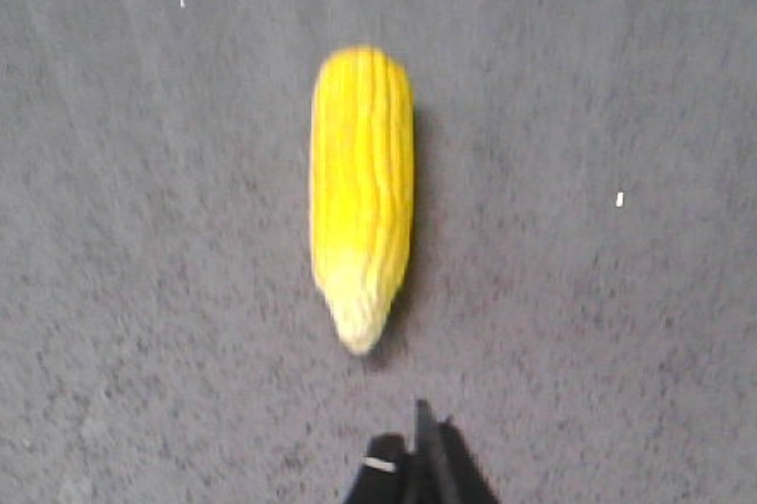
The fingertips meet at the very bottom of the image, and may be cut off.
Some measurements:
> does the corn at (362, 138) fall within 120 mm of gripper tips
No.
